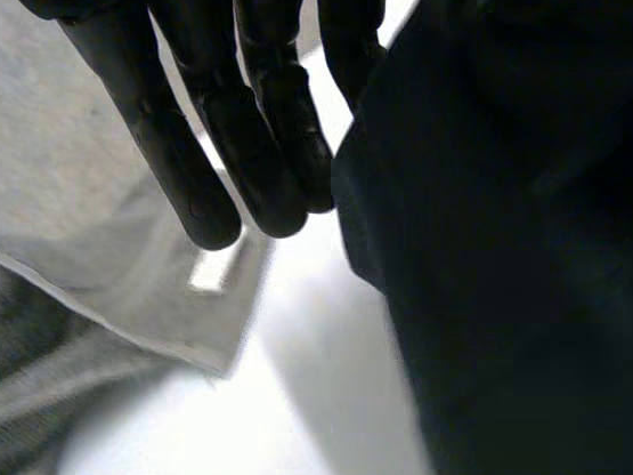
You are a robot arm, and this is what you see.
Is it more than 40 cm from the camera to the spot at pixel x=10, y=142?
Answer: Yes.
Tell me how far into the scene the spot at pixel x=40, y=96 sits, measured from the camera. [centimetres] Tell me briefly.
Answer: Roughly 52.3 cm.
Checking: how far is the spot at pixel x=65, y=146 from my camera right now? [centimetres] Answer in a sentence.
Answer: The depth is 55.2 cm.
What's nearer the camera in this picture, the spot at pixel x=294, y=258 or the spot at pixel x=105, y=128? Answer in a sentence.
Answer: The spot at pixel x=294, y=258 is closer.
